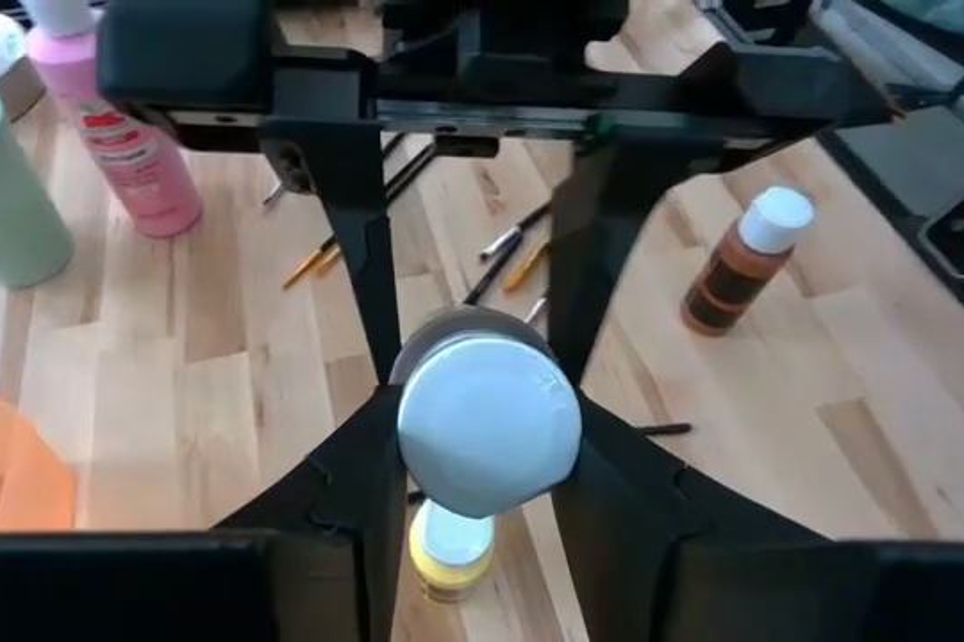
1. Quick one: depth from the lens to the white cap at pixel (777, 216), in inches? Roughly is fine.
The distance between the lens and the white cap at pixel (777, 216) is 11 in.
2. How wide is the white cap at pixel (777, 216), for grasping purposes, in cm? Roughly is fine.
For the white cap at pixel (777, 216), the width is 3 cm.
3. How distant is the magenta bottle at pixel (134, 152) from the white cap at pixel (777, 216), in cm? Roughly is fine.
The actual distance between the white cap at pixel (777, 216) and the magenta bottle at pixel (134, 152) is close to 35 cm.
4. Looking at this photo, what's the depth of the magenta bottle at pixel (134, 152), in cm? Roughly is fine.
In camera coordinates, the magenta bottle at pixel (134, 152) has a depth of 34 cm.
